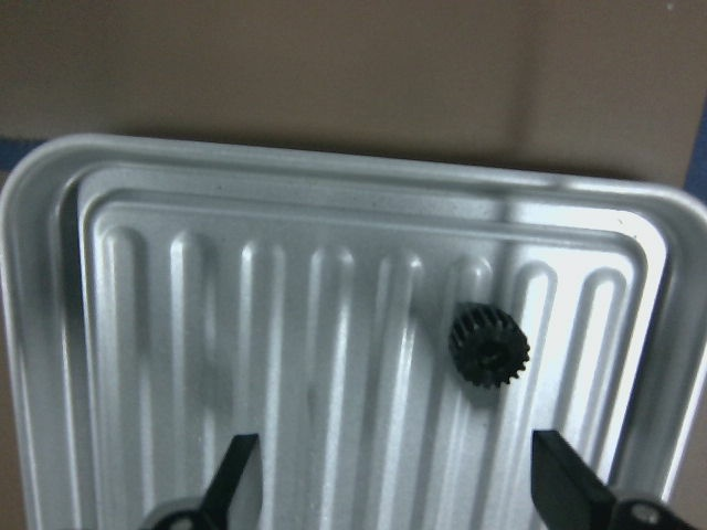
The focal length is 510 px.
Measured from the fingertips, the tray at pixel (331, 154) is 9.2 cm away.
